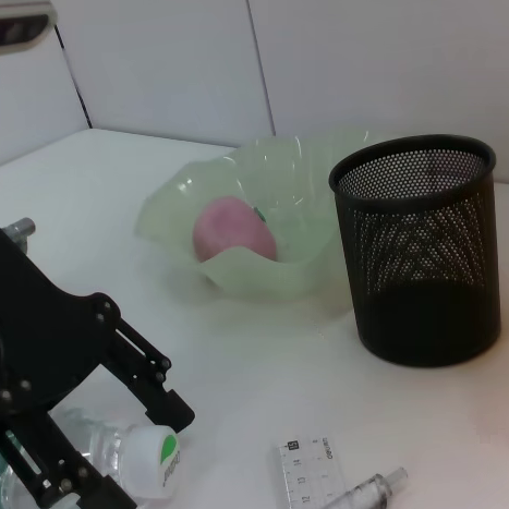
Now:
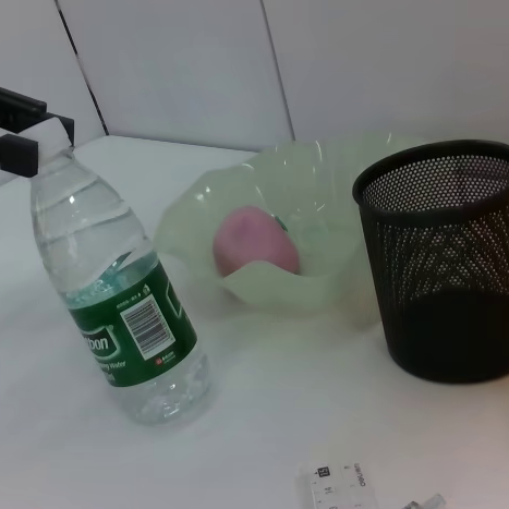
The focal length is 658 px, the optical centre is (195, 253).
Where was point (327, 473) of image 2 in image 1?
[296, 446]
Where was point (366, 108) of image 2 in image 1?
[346, 106]
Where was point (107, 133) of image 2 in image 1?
[90, 126]
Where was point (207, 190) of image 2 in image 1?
[189, 181]
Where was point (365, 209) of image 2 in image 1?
[341, 197]
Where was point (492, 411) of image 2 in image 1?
[455, 392]
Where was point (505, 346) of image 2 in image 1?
[469, 331]
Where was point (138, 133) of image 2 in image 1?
[122, 127]
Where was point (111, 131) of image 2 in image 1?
[95, 124]
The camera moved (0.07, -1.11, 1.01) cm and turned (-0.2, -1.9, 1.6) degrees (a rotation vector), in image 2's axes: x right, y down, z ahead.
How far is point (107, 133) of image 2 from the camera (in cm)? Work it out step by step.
Same point in image 1: (90, 126)
Lens distortion: small
Without the rotation = (90, 126) rotated by (0.2, 1.9, -1.6) degrees = (109, 127)
Parallax in y = 127 - 133 = -6 px, too small to triangulate
Estimated depth ~ 102.0 cm
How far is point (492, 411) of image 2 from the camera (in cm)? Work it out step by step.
Same point in image 1: (455, 392)
Lens distortion: small
Without the rotation = (455, 392) rotated by (0.2, 1.9, -1.6) degrees = (484, 384)
Parallax in y = 384 - 411 = -27 px
Pixels from centre = 384 - 253 = 131 px
Depth = (focal length * move down - pixels from centre * move ahead) / parallax = (658 * (-1.11) - 131 * 1.01) / (-27) = (-730.38 - 132.31) / (-27) = -862.69 / (-27) = 32.0 cm
